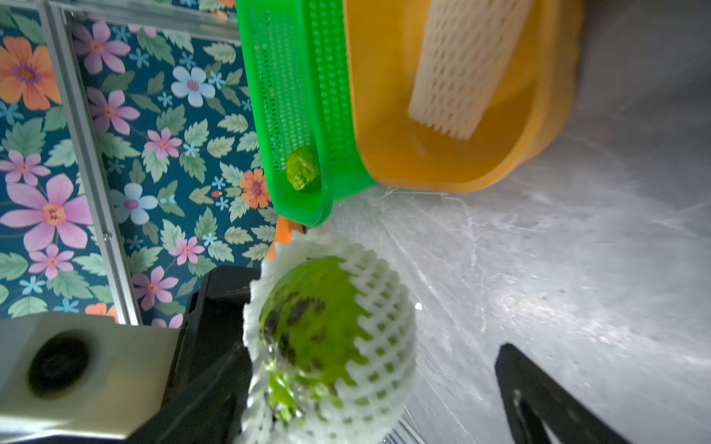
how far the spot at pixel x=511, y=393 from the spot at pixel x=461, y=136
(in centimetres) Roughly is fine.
15
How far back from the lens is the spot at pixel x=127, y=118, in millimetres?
556
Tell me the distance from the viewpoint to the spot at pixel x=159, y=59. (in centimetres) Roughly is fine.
58
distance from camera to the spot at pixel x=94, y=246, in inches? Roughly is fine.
21
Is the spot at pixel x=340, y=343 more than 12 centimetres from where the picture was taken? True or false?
false
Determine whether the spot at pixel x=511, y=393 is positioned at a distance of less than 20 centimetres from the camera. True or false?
true
